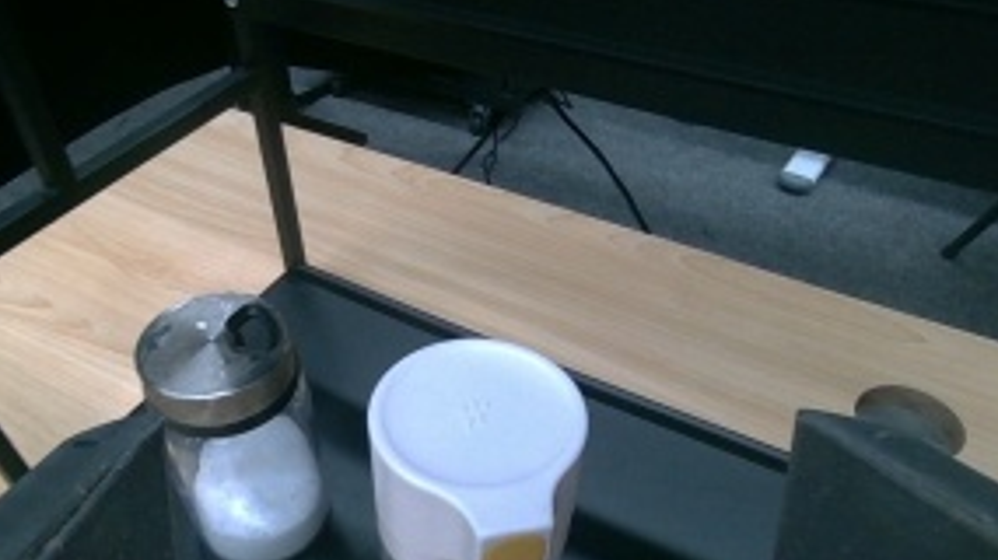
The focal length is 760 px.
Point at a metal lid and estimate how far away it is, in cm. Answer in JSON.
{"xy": [215, 362], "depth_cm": 25.7}
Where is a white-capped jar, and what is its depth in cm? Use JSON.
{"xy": [474, 502], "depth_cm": 18.6}
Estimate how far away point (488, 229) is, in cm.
50.3
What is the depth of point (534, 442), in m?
0.199
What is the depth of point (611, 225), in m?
0.500
